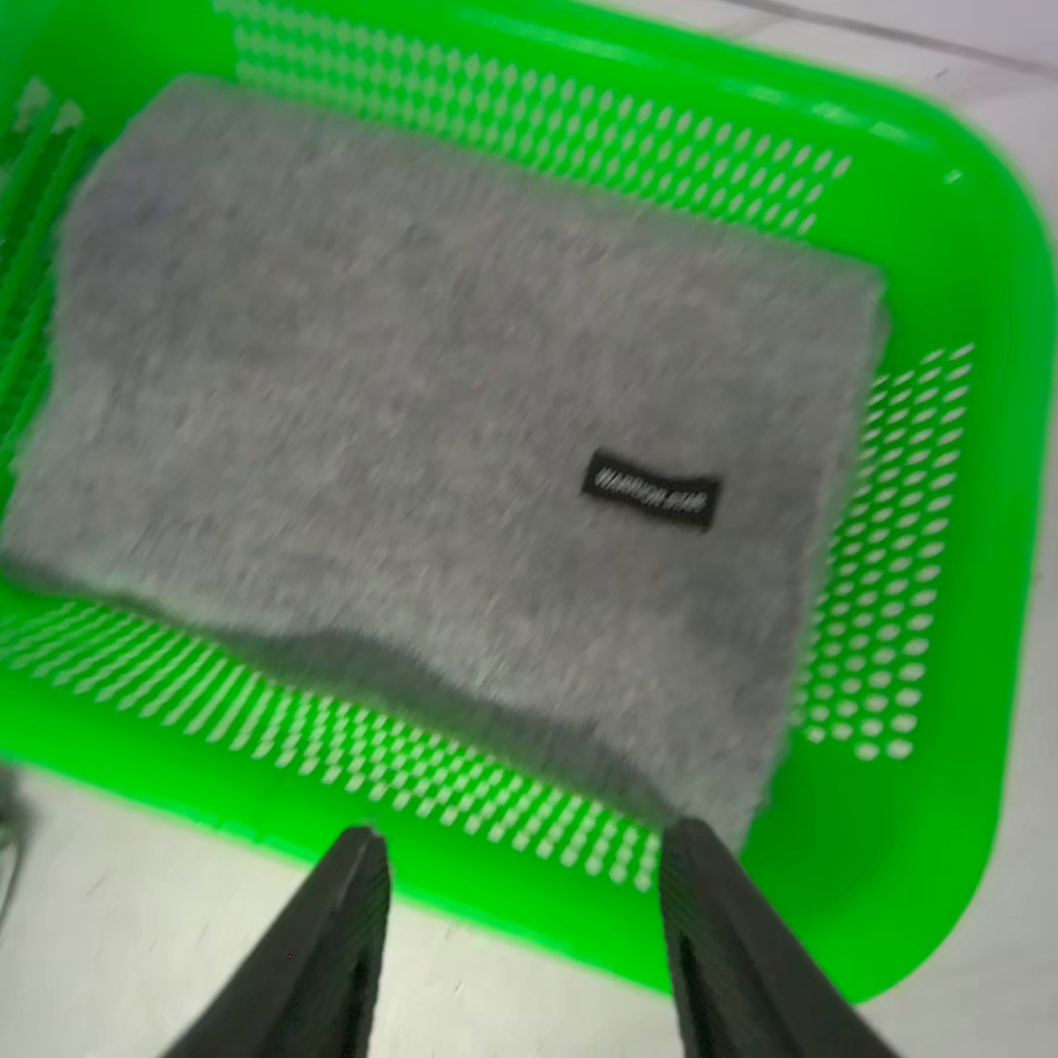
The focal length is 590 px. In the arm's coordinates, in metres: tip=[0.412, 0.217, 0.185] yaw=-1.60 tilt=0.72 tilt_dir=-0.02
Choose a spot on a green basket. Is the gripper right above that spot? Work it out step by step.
Green basket: at (731, 134)
Spot straight below the gripper: (521, 773)
Offset right in the image ≈ 0.074 m
Offset up in the image ≈ 0.205 m
Image right, in the arm's axes = (cos(yaw), sin(yaw)) = (cos(-1.60), sin(-1.60)) = (-0.029, -1.000)
Image up, in the arm's axes = (-sin(yaw), cos(yaw)) = (1.000, -0.029)
Move = offset right * image right + offset up * image up = 0.074 * (-0.029, -1.000) + 0.205 * (1.000, -0.029) = (0.203, -0.080) m
New position = tip + move = (0.412, 0.217) + (0.203, -0.080) = (0.615, 0.137) m
Distance to move = sqrt(0.203^2 + (-0.080)^2) = 0.218 m
Lined up (within 0.02 m)? 0.218 >= 0.02, so no
